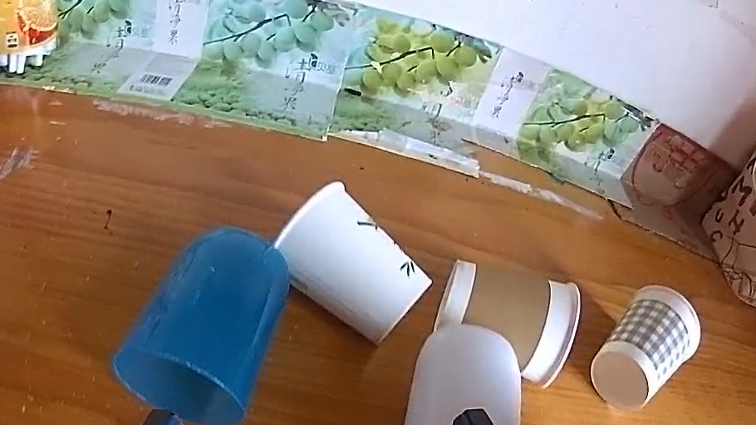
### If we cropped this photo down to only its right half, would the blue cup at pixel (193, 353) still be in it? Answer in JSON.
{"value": "no"}

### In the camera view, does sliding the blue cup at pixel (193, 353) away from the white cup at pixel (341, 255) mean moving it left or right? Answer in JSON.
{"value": "left"}

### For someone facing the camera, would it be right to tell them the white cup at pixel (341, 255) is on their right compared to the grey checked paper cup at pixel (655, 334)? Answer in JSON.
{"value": "yes"}

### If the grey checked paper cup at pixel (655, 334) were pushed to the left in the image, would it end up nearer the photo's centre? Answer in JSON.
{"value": "yes"}

